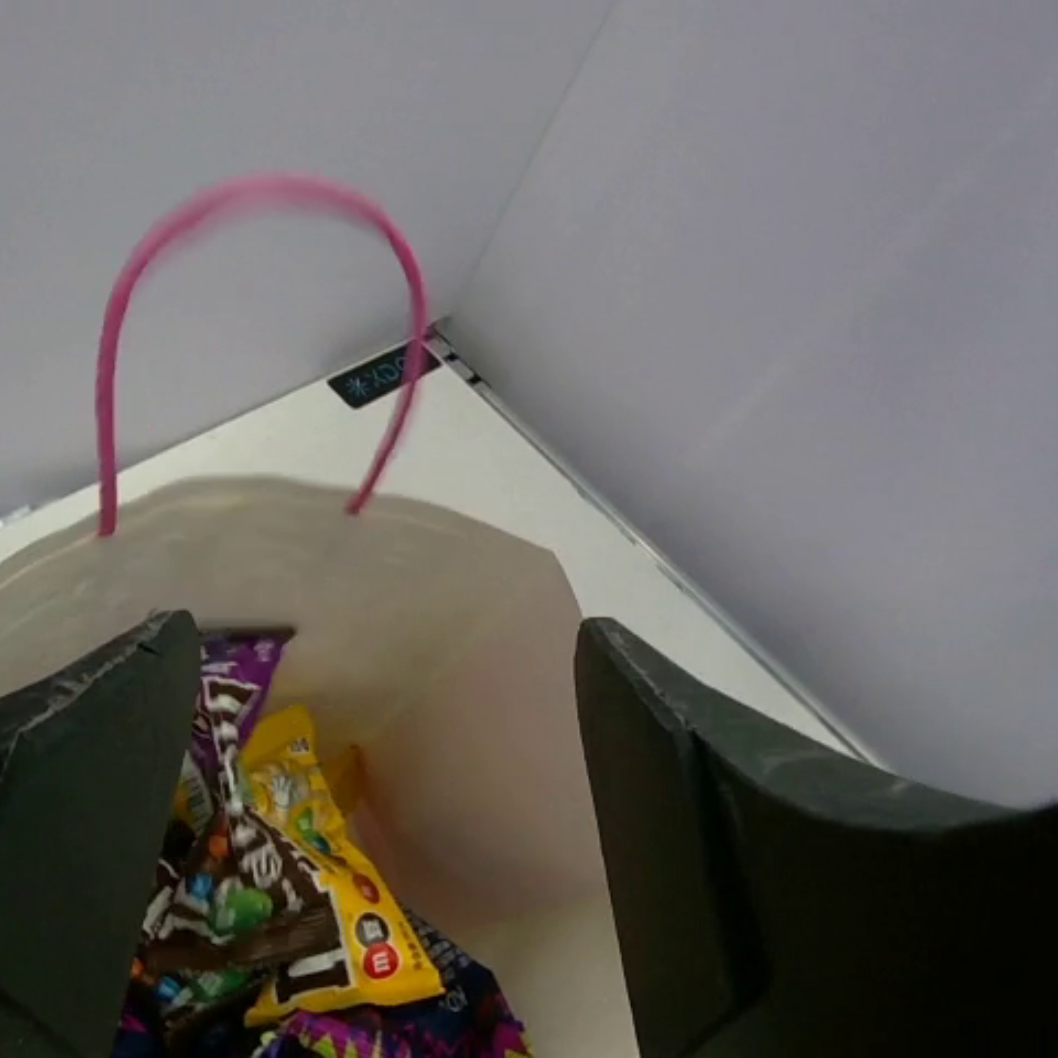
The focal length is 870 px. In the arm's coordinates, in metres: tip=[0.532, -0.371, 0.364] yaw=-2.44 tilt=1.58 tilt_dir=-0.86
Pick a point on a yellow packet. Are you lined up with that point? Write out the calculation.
Yellow packet: at (378, 964)
Where the gripper would land if lowered vertically: (209, 918)
Gap right in the picture ≈ 0.053 m
Gap up in the picture ≈ -0.012 m
Picture right, in the arm's axes = (cos(yaw), sin(yaw)) = (cos(-2.44), sin(-2.44)) = (-0.764, -0.645)
Picture up, in the arm's axes = (-sin(yaw), cos(yaw)) = (0.645, -0.764)
Move = gap right * picture right + gap up * picture up = 0.053 * (-0.764, -0.645) + (-0.012) * (0.645, -0.764) = (-0.048, -0.025) m
Target = tip + move = (0.532, -0.371) + (-0.048, -0.025) = (0.484, -0.396) m
Length of the move = sqrt((-0.048)^2 + (-0.025)^2) = 0.054 m
Lined up (within 0.02 m)? 0.054 >= 0.02, so no
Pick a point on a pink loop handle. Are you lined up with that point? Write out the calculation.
Pink loop handle: at (305, 192)
Where the gripper would land if lowered vertically: (209, 918)
Gap right in the picture ≈ -0.013 m (measured in the arm's xy plane; from this camera angle, the point appears right of the landing spot)
Gap up in the picture ≈ 0.387 m
Picture right, in the arm's axes = (cos(yaw), sin(yaw)) = (cos(-2.44), sin(-2.44)) = (-0.764, -0.645)
Picture up, in the arm's axes = (-sin(yaw), cos(yaw)) = (0.645, -0.764)
Move = gap right * picture right + gap up * picture up = -0.013 * (-0.764, -0.645) + 0.387 * (0.645, -0.764) = (0.260, -0.287) m
Target = tip + move = (0.532, -0.371) + (0.260, -0.287) = (0.792, -0.658) m
Length of the move = sqrt(0.260^2 + (-0.287)^2) = 0.387 m
Lined up (within 0.02 m)? 0.387 >= 0.02, so no
